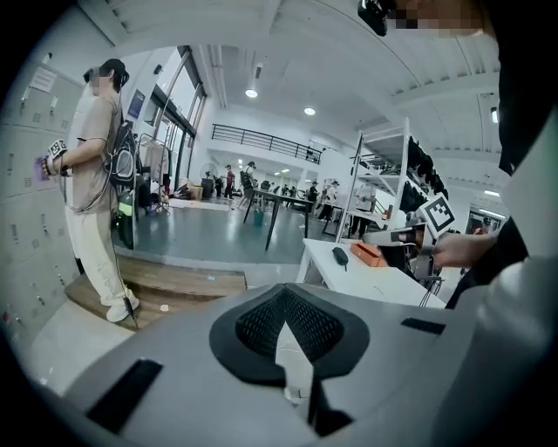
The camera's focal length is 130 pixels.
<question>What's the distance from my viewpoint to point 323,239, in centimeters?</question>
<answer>About 261.3cm.</answer>
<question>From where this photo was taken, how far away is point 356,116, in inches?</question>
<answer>Roughly 185.8in.</answer>
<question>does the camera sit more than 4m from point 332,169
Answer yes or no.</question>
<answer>yes</answer>
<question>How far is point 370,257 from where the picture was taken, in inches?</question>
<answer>About 28.0in from the camera.</answer>
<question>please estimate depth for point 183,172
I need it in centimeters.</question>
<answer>Approximately 407.2cm.</answer>
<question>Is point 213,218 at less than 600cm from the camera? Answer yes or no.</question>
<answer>yes</answer>
